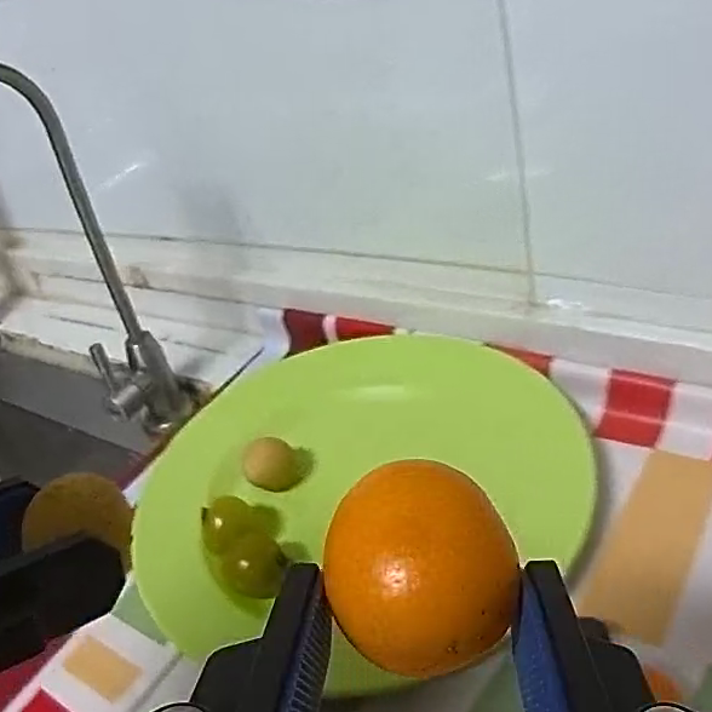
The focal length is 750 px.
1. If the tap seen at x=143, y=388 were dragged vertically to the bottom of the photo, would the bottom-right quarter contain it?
No.
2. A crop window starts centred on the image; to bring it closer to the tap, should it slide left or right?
Left.
